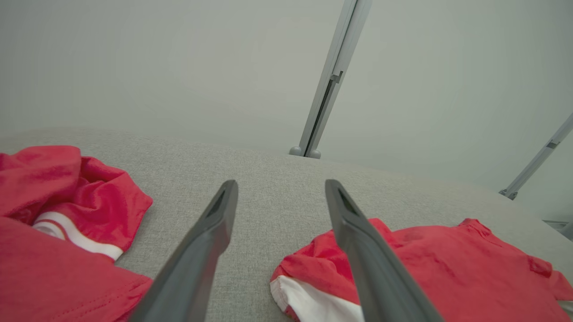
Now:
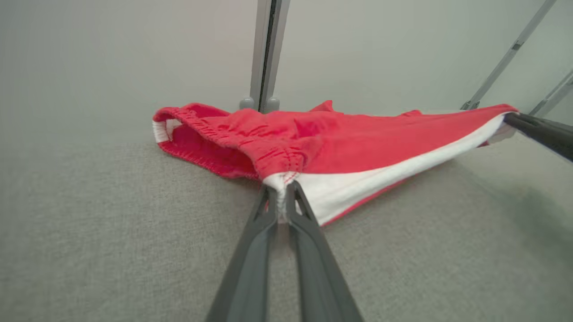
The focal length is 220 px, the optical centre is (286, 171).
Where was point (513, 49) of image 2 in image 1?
[548, 147]
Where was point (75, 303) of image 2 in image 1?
[202, 195]
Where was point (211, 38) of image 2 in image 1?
[282, 103]
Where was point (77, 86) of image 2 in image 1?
[190, 117]
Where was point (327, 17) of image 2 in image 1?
[367, 100]
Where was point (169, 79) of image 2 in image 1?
[247, 124]
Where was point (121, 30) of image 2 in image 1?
[229, 90]
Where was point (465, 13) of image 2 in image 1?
[491, 111]
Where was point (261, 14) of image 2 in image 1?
[318, 93]
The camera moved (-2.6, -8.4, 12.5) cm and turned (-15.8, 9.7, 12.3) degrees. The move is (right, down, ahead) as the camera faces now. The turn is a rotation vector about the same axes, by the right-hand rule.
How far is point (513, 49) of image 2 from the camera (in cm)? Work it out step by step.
Match in image 1: (548, 147)
Lens distortion: too large to triangulate
Depth by eye ≈ 83.6 cm
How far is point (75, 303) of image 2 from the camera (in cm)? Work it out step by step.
Match in image 1: (202, 195)
Lens distortion: too large to triangulate
Depth by eye ≈ 10.7 cm
